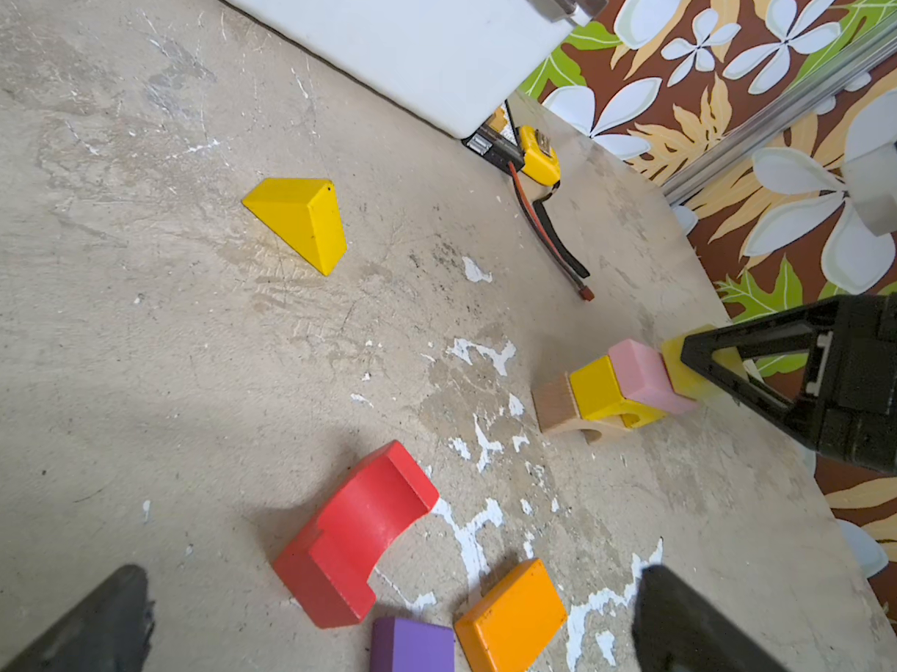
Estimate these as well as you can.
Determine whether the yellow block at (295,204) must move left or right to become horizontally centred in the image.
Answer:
right
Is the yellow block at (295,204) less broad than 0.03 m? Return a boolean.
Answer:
False
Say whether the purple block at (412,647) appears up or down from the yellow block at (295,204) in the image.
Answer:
down
